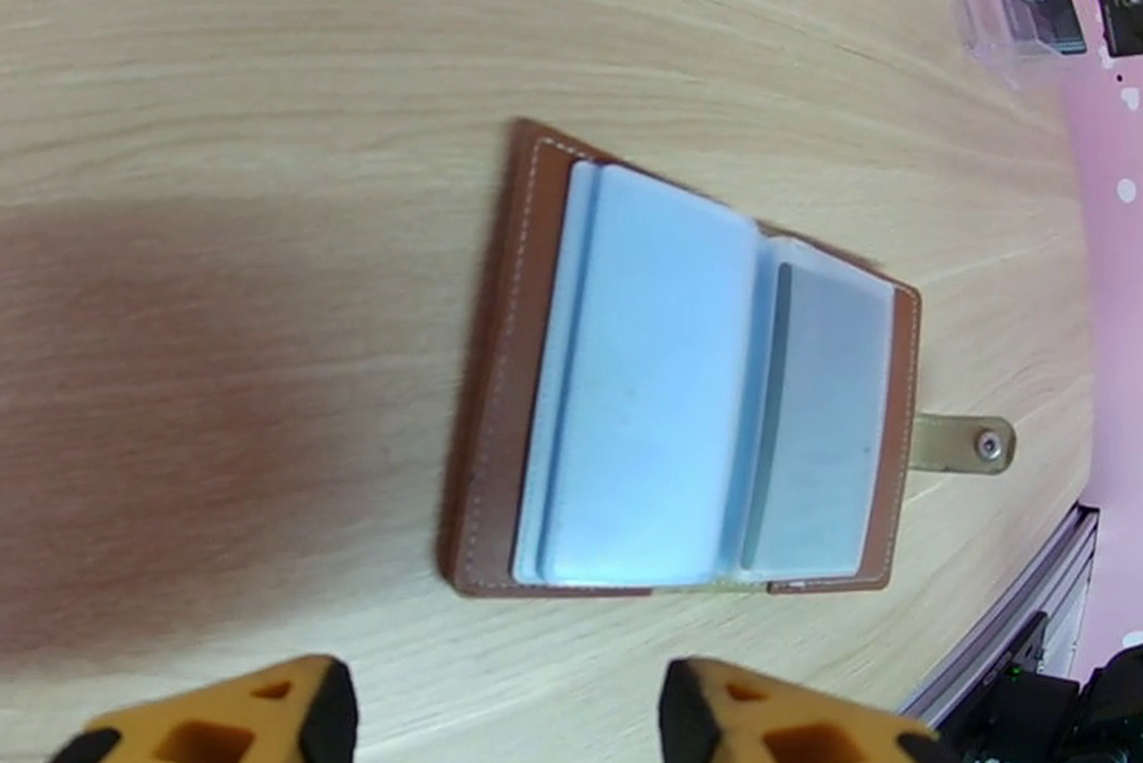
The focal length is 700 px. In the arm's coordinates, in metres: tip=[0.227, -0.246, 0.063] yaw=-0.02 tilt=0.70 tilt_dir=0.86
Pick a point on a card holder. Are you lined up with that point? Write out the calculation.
Card holder: pixel (515, 543)
Where the gripper would land if lowered straight down: (379, 584)
Gap right in the picture ≈ 0.028 m
Gap up in the picture ≈ 0.009 m
Picture right, in the arm's axes = (cos(yaw), sin(yaw)) = (cos(-0.02), sin(-0.02)) = (1.000, -0.020)
Picture up, in the arm's axes = (-sin(yaw), cos(yaw)) = (0.020, 1.000)
Move = gap right × picture right + gap up × picture up = 0.028 × (1.000, -0.020) + 0.009 × (0.020, 1.000) = (0.028, 0.008) m
Target = tip + move = (0.227, -0.246) + (0.028, 0.008) = (0.255, -0.238) m
Length of the move = √(0.028² + 0.008²) = 0.029 m
Lined up (within 0.02 m)? 0.029 ≥ 0.02, so no
